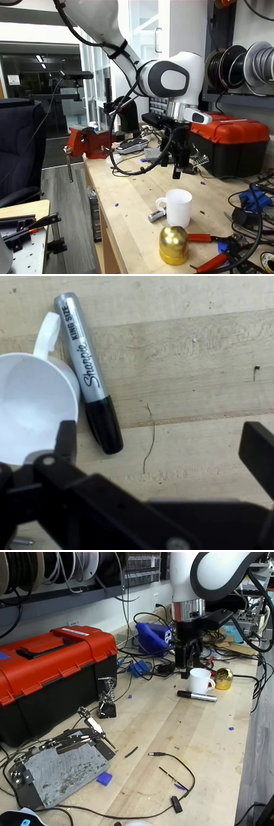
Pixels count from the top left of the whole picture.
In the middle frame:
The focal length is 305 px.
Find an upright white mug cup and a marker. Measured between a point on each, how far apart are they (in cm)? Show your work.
Upright white mug cup: pixel (17, 400), depth ≈ 26.4 cm
Marker: pixel (89, 371), depth ≈ 24.9 cm
Difference in the image plane ≈ 6.8 cm
Depth difference = 26.4 − 24.9 = 1.5 cm
Straight-line distance = √(difference in the image plane² + depth difference²) = √(6.8² + 1.5²) = 7.0 cm
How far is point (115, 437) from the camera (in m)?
0.262
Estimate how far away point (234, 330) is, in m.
0.265
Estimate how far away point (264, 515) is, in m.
0.091
